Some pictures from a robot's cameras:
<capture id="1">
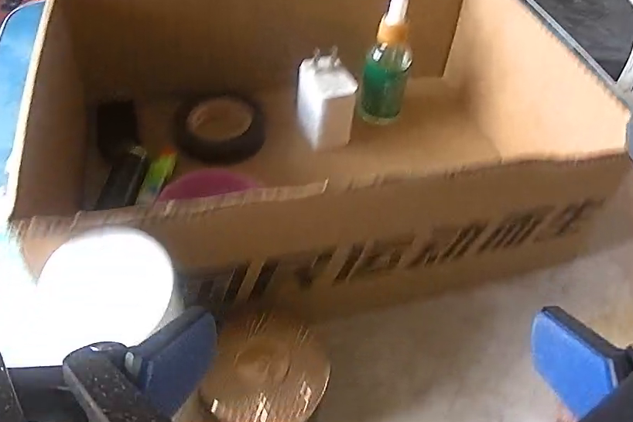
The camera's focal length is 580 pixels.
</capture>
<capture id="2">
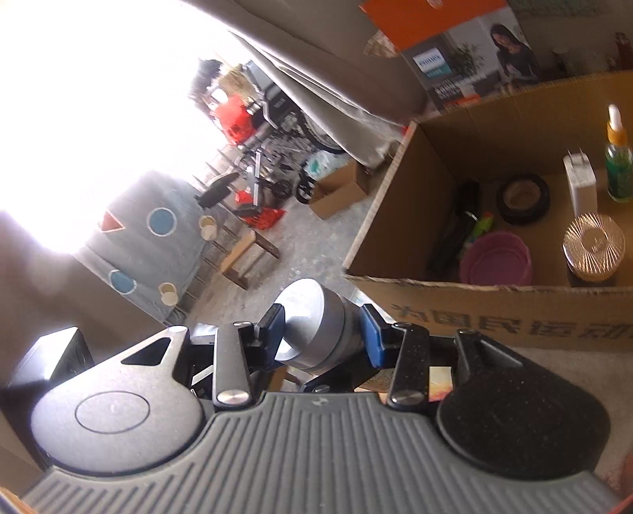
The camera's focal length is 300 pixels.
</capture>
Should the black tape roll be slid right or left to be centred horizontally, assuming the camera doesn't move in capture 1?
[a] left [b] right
[b] right
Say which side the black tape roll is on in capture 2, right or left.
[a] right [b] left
[a] right
